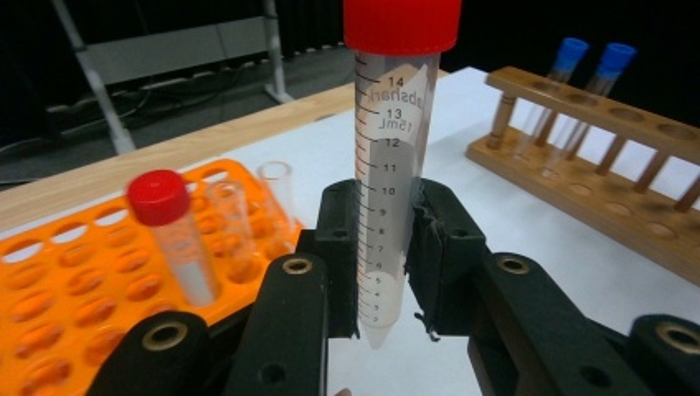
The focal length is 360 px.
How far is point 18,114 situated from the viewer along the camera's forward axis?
1260 mm

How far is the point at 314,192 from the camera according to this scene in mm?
316

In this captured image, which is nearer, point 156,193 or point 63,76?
point 156,193

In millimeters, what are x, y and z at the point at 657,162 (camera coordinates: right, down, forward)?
(239, -28, 276)

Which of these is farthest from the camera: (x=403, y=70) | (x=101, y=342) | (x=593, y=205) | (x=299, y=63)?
(x=299, y=63)

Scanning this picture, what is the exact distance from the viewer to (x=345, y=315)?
0.08 metres

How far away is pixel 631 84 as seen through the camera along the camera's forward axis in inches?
31.52

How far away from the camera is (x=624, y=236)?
0.27 m

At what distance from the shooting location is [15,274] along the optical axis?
0.19 meters

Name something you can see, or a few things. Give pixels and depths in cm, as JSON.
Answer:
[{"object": "red cap", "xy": [402, 27], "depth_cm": 5.5}]

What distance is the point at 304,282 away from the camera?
5.7 centimetres

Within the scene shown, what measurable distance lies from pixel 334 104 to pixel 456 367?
1.223 feet

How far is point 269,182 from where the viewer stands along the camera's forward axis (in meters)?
0.17

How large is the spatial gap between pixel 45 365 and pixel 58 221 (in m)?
0.10

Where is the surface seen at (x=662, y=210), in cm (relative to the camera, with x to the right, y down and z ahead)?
(24.8, 0.9, 28.1)

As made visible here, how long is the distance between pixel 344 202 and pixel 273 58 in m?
1.77

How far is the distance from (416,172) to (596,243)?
266 millimetres

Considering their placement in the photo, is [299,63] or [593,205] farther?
[299,63]
